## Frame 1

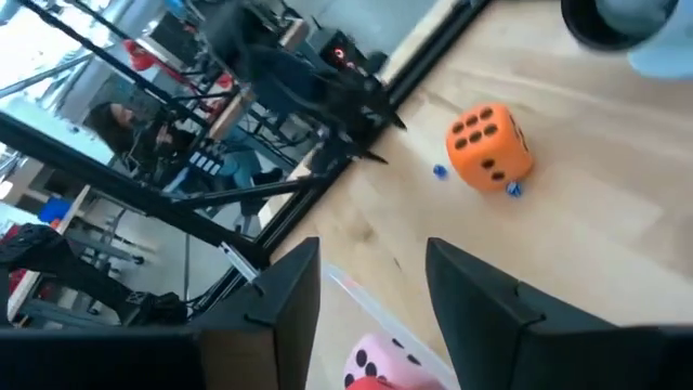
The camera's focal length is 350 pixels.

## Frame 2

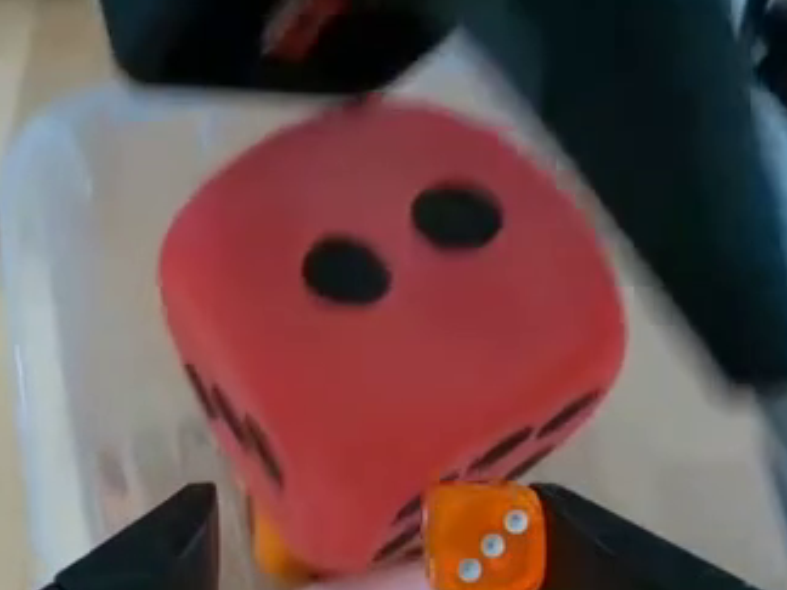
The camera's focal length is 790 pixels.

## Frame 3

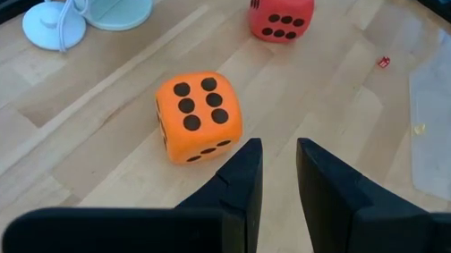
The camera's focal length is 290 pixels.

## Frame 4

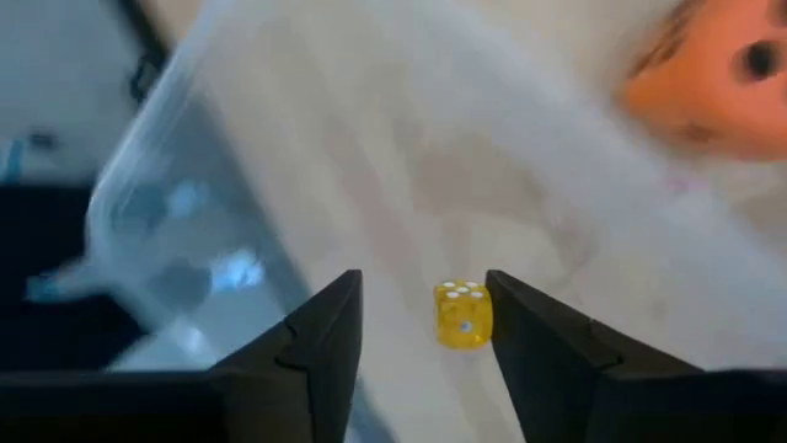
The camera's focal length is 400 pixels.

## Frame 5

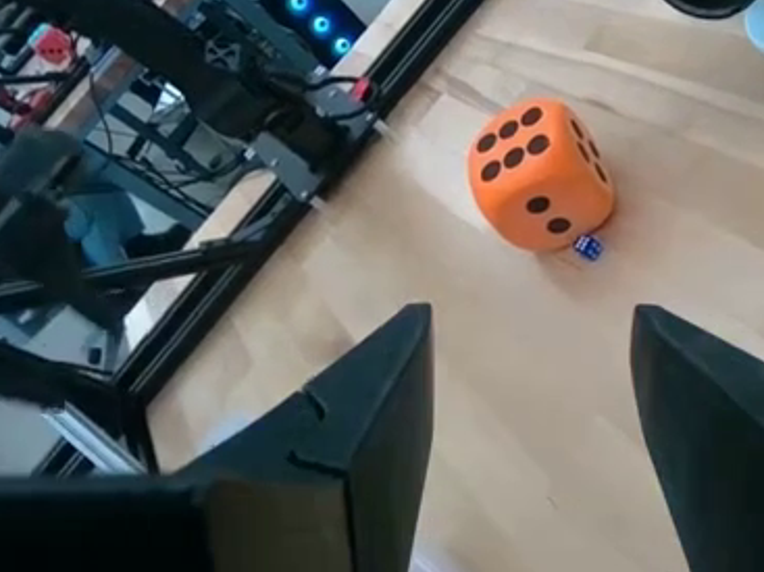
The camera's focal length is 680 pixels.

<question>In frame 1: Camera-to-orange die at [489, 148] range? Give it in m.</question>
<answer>Roughly 0.410 m.</answer>
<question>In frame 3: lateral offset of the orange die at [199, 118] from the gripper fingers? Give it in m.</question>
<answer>0.064 m left, more or less.</answer>
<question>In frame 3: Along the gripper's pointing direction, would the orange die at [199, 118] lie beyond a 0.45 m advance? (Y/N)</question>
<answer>N</answer>
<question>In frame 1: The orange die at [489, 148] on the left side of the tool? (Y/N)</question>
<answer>N</answer>
